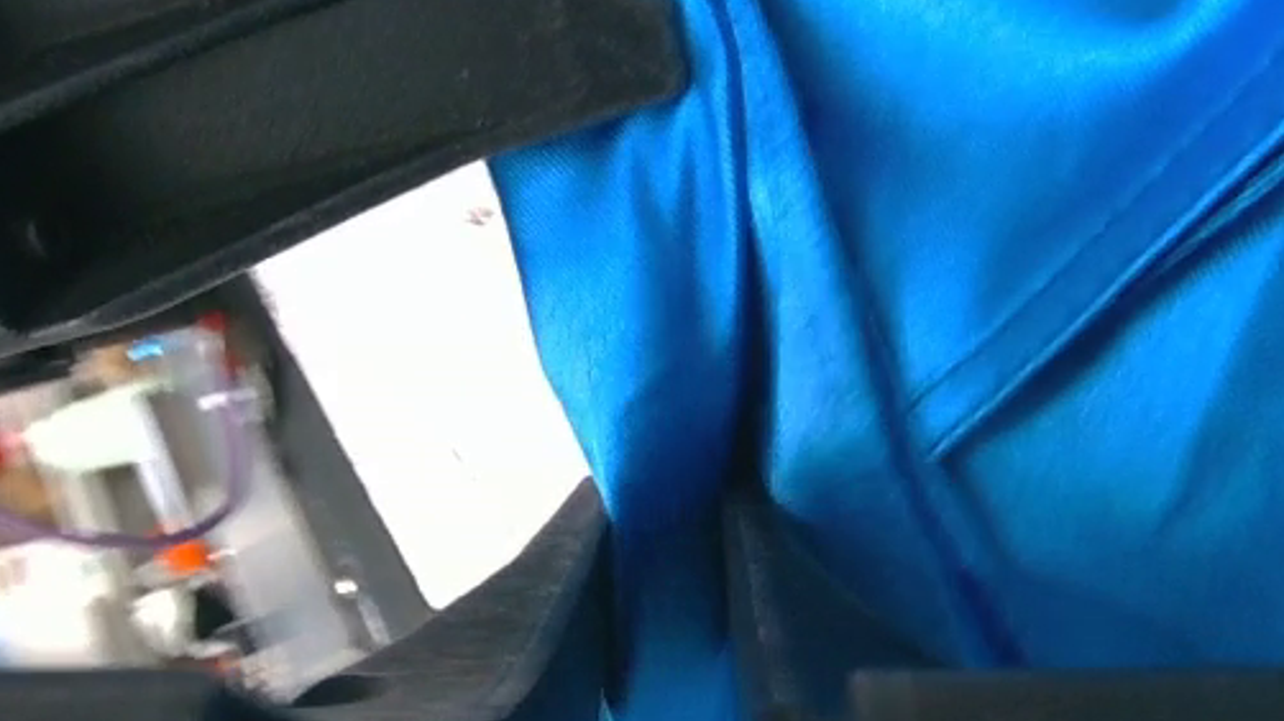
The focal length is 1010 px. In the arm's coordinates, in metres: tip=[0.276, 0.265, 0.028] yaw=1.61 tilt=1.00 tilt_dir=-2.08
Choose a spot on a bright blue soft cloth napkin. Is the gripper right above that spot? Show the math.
Bright blue soft cloth napkin: at (1072, 213)
Going straight down, the gripper lands at: (738, 472)
Gap right in the picture ~ 0.054 m
Gap up in the picture ~ 0.052 m
Picture right, in the arm's axes = (cos(yaw), sin(yaw)) = (cos(1.61), sin(1.61)) = (-0.039, 0.999)
Picture up, in the arm's axes = (-sin(yaw), cos(yaw)) = (-0.999, -0.039)
Move = gap right * picture right + gap up * picture up = 0.054 * (-0.039, 0.999) + 0.052 * (-0.999, -0.039) = (-0.054, 0.052) m
New position = tip + move = (0.276, 0.265) + (-0.054, 0.052) = (0.222, 0.317) m
Length of the move = sqrt((-0.054)**2 + 0.052**2) = 0.075 m
Lined up (within 0.02 m)? 0.075 >= 0.02, so no
